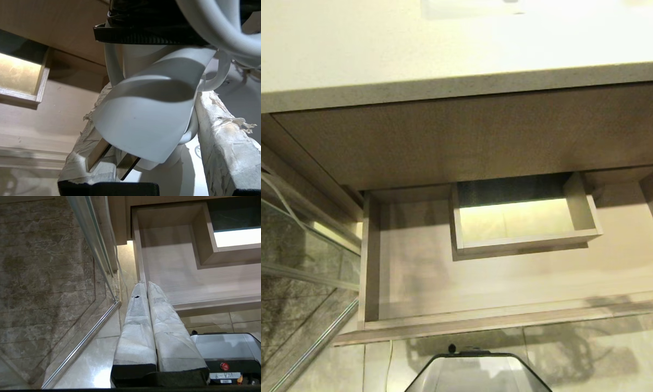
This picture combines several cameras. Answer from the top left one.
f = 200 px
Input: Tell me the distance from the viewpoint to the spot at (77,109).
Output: approx. 87.2 centimetres
